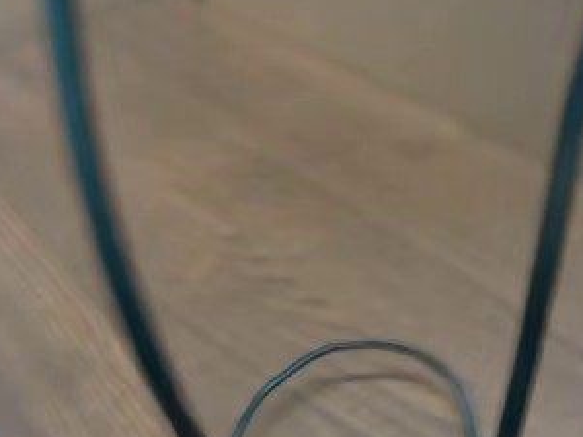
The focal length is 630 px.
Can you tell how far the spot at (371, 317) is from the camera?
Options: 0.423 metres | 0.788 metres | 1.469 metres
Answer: 0.423 metres
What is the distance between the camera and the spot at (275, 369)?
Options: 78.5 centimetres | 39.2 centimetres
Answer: 39.2 centimetres
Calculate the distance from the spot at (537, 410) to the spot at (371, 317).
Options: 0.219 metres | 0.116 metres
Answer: 0.116 metres
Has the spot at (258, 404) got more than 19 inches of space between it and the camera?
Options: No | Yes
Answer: No
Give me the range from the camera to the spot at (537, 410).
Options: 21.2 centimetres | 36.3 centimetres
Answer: 36.3 centimetres
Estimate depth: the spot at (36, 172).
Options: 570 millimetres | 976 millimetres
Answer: 570 millimetres
